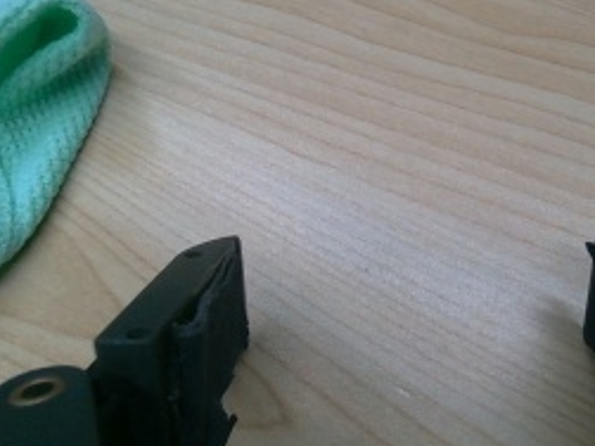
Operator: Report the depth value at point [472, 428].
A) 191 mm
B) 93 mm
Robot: B
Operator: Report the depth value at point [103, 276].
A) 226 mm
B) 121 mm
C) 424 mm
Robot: B
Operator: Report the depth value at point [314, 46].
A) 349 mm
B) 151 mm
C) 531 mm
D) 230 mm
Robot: B
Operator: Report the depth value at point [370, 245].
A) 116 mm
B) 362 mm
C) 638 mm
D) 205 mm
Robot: A
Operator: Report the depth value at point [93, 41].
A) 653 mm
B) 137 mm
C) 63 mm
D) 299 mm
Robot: B
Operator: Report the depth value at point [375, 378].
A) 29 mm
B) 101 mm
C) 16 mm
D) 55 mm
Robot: B
